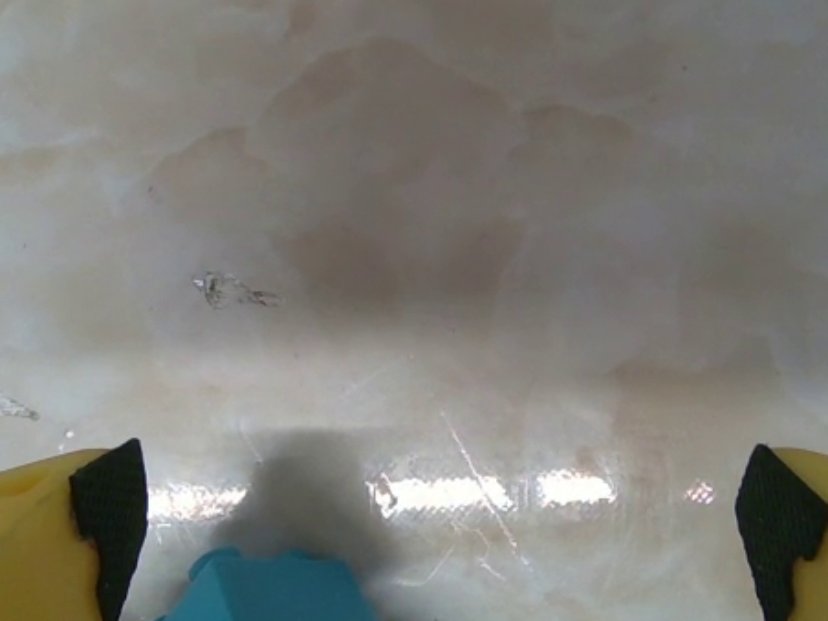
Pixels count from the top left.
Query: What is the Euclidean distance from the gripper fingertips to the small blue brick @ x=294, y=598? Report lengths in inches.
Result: 1.9 in.
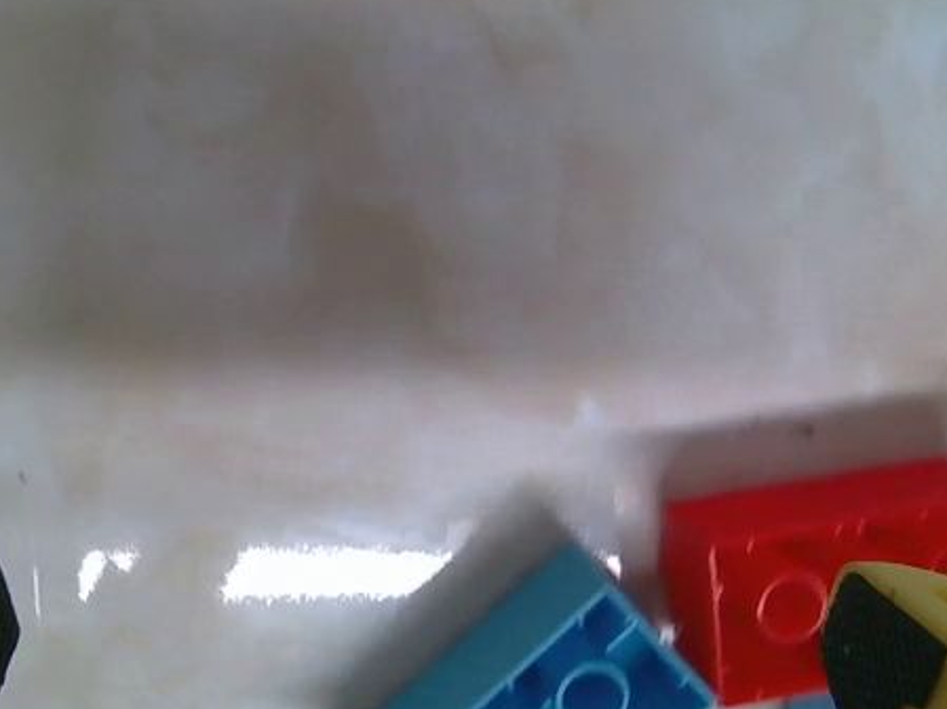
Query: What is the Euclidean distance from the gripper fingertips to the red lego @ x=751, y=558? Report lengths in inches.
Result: 3.1 in.
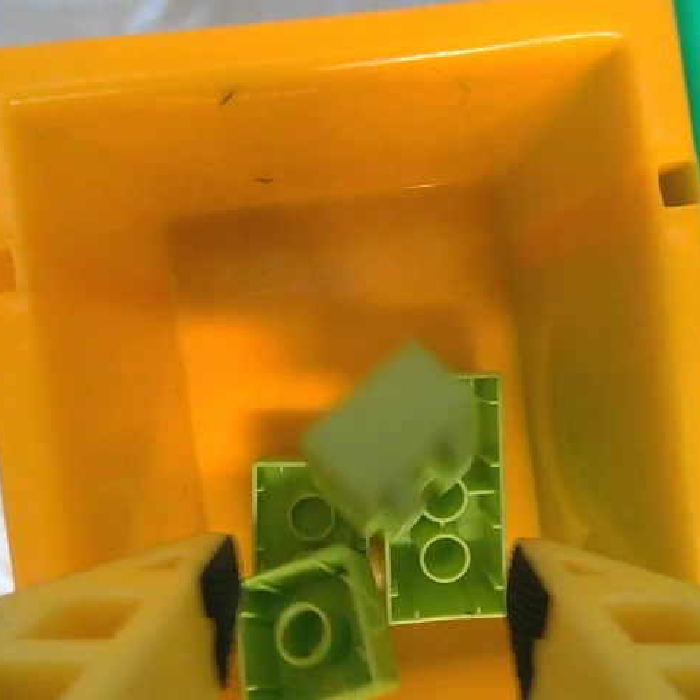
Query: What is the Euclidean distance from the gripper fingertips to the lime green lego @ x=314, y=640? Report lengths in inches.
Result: 2.2 in.
